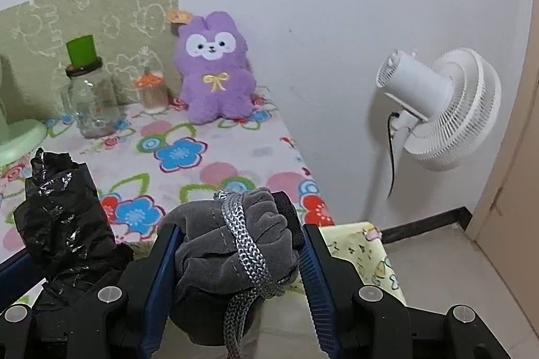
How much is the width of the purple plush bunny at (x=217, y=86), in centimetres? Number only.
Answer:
12.1
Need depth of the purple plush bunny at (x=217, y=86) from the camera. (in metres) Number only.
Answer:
0.550
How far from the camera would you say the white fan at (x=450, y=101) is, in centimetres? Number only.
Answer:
55.4
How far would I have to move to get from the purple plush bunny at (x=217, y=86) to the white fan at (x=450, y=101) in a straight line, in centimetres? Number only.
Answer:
47.0
